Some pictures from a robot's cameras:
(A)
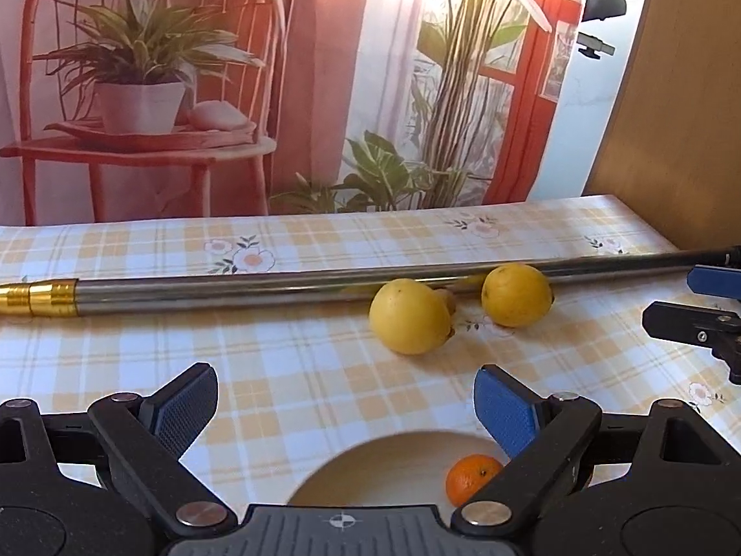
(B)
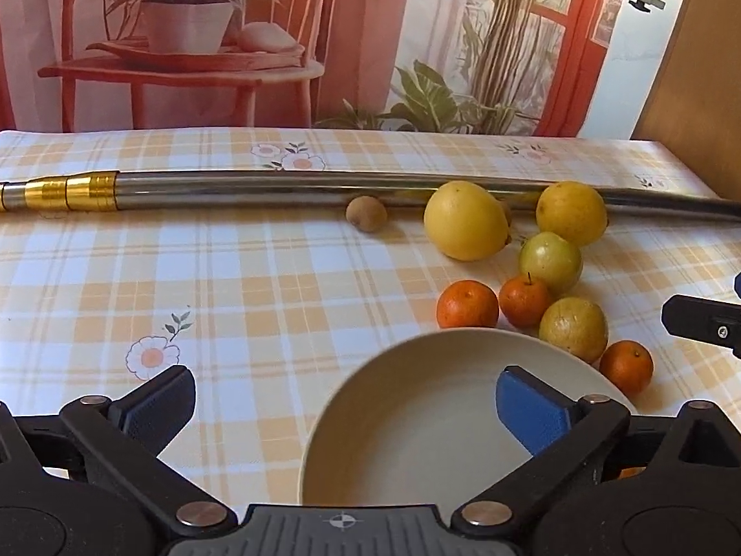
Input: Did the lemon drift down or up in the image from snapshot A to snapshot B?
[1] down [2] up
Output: 2
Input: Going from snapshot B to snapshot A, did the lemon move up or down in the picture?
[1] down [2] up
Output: 1
